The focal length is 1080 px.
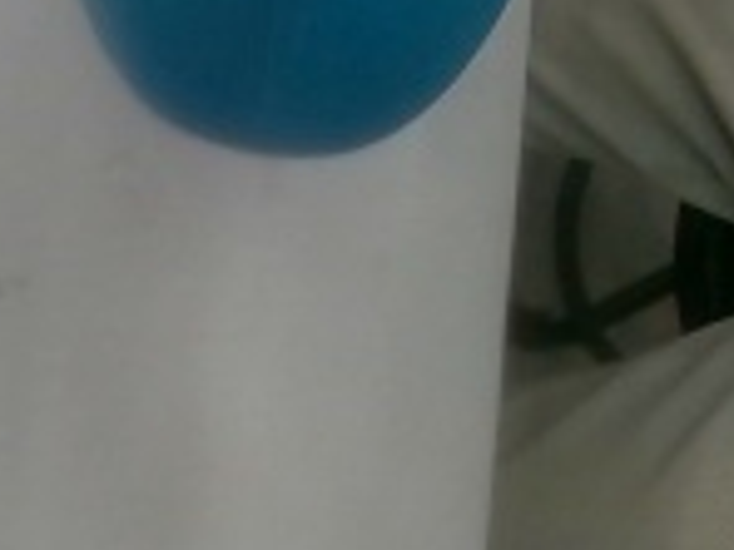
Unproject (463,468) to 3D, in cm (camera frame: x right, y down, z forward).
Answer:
(2.9, 6.1, 34.7)

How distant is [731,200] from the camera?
0.543m

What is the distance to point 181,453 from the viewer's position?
0.336 metres

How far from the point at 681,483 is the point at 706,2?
20.4 cm

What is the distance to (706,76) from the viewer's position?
485mm

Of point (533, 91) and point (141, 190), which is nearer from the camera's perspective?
point (141, 190)

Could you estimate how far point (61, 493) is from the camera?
332 millimetres

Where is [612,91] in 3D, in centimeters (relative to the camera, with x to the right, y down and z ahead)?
(10.4, -8.0, 49.7)

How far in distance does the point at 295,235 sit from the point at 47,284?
7.9 centimetres

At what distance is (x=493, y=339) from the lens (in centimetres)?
34.6

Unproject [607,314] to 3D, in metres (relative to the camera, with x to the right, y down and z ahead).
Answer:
(0.190, 0.033, 0.922)

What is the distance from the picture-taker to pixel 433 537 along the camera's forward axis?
34.8 centimetres

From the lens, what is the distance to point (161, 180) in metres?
0.330

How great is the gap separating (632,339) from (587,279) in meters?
0.060

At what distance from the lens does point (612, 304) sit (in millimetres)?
922

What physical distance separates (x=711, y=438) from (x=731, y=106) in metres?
0.143

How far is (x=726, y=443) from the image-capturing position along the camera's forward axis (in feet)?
1.635

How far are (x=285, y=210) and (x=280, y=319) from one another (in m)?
0.034

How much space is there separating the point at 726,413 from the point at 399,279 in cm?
22.8

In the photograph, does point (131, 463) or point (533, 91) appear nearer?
point (131, 463)

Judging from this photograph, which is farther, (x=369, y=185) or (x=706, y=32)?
(x=706, y=32)
